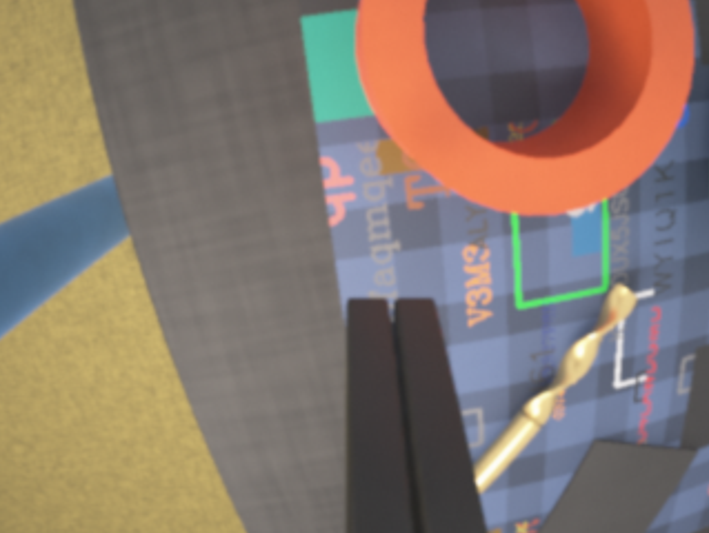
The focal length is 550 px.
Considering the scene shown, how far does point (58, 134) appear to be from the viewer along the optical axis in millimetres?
1021

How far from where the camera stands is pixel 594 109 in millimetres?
177

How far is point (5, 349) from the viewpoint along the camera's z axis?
1.182m

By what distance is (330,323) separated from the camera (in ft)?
0.732

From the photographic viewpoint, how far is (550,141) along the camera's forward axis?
18.3 centimetres

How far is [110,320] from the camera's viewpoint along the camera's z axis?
3.805ft

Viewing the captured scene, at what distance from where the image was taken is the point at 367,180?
205 mm

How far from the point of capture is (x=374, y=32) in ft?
0.468
